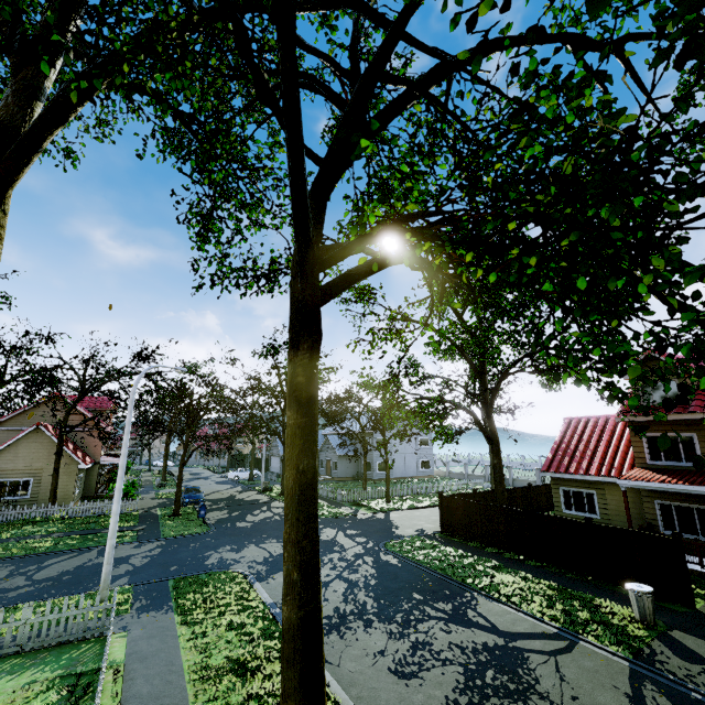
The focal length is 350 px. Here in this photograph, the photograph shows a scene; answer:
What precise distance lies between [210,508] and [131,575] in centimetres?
1515

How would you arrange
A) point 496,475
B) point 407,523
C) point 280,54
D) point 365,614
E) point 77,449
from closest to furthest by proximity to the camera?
point 280,54 → point 365,614 → point 496,475 → point 407,523 → point 77,449

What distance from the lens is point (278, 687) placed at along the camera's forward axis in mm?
7961

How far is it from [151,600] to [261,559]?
17.3 feet

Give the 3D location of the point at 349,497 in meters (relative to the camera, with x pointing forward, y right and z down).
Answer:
(31.05, -0.24, 12.76)

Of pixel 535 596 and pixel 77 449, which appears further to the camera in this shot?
pixel 77 449

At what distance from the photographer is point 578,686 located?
802 centimetres

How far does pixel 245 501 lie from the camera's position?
32250 mm

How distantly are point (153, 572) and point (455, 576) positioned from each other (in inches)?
499

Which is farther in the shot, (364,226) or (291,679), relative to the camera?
(291,679)

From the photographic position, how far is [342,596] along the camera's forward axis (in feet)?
41.6

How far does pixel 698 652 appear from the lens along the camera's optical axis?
30.0ft

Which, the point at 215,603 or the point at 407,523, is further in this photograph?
the point at 407,523

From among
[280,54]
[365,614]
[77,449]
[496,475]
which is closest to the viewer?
[280,54]

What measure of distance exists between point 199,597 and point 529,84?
52.7 feet

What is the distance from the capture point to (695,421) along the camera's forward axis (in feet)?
50.7

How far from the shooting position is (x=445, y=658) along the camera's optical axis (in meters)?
9.07

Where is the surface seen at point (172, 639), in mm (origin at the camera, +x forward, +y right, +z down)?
(9836, -5026, 8007)

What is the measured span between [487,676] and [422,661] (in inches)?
61.0

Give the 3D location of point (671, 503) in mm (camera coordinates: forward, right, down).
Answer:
(15836, 14327, 6805)

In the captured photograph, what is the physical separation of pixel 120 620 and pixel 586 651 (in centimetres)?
1348

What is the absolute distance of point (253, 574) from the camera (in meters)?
14.8

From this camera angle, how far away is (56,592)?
13156mm
